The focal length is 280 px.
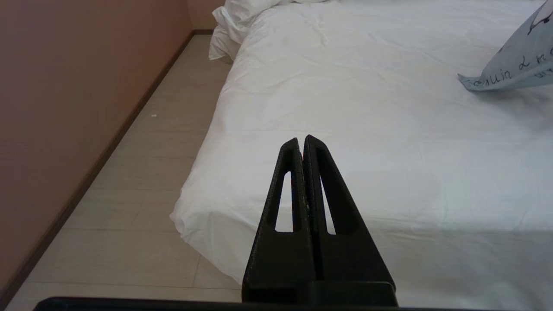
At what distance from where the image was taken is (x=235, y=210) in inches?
17.10

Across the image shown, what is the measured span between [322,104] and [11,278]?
1.102 meters

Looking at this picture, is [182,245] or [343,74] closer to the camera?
[343,74]

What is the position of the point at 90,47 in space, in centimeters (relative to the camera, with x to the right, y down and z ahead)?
(-82.2, -49.3, 122.4)

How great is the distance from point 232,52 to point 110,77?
2.088ft

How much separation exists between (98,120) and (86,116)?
72mm

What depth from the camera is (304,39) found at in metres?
0.839

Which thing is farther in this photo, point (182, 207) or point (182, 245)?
point (182, 245)

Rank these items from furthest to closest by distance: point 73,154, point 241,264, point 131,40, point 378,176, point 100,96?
point 131,40 → point 100,96 → point 73,154 → point 241,264 → point 378,176

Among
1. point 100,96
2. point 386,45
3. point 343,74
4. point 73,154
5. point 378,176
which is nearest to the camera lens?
point 378,176

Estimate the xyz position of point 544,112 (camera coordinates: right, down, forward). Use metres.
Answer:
(0.538, -0.094, 0.553)

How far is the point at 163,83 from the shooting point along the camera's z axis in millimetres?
1800

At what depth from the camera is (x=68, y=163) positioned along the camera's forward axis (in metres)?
1.112

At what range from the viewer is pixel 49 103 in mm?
1021

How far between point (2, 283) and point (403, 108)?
124.3cm

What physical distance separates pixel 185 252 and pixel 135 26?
1.318 metres

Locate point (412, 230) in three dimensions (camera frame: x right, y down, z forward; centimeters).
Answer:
(20.7, 11.0, 42.2)

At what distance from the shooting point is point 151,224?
106.9cm

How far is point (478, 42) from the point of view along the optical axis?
0.826 meters

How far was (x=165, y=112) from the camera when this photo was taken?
5.183ft

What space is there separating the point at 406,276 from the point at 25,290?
3.837 feet

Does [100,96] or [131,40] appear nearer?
[100,96]

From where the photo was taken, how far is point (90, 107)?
1.225 metres
